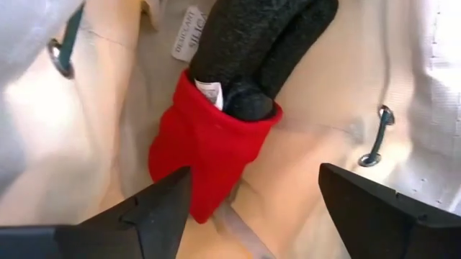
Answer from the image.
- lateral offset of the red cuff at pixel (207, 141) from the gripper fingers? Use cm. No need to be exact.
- Roughly 2cm left for the red cuff at pixel (207, 141).
